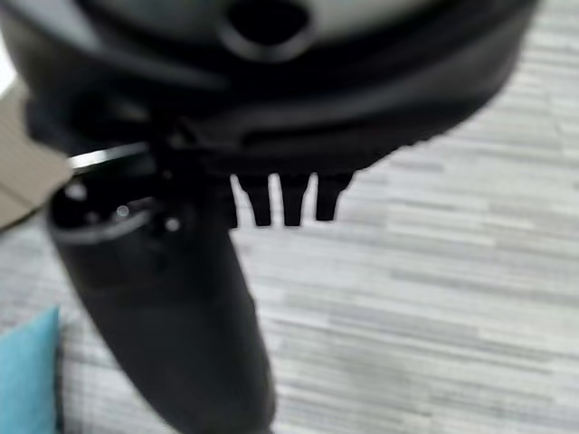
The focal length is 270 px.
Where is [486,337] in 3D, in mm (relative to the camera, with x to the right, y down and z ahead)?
(435, 245, 602)

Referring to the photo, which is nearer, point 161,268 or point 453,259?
point 161,268

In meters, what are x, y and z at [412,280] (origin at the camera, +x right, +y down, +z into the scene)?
(0.308, 0.134, 0.678)

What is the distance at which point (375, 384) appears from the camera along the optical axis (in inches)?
23.03

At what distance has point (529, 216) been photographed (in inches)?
28.10

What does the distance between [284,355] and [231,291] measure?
0.630 meters

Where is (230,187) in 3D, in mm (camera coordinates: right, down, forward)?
(-20, -13, 92)

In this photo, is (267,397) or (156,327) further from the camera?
(267,397)

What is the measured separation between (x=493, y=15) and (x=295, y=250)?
71.0 centimetres

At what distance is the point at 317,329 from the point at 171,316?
2.094ft

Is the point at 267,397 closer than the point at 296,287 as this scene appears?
Yes

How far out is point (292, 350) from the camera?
0.635 metres

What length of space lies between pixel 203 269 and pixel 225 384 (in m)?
0.035

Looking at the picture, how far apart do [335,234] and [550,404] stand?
0.562m

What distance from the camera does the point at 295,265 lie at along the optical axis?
728 millimetres

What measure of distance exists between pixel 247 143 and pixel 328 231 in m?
0.712

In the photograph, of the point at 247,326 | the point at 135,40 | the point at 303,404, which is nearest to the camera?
the point at 135,40

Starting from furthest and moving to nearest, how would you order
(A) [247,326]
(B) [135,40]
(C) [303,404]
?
(C) [303,404], (A) [247,326], (B) [135,40]

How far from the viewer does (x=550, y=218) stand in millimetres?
703

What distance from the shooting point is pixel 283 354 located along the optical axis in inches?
24.92

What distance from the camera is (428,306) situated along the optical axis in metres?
0.646

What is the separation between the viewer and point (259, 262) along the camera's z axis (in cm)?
74.5

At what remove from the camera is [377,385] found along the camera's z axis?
0.584 meters
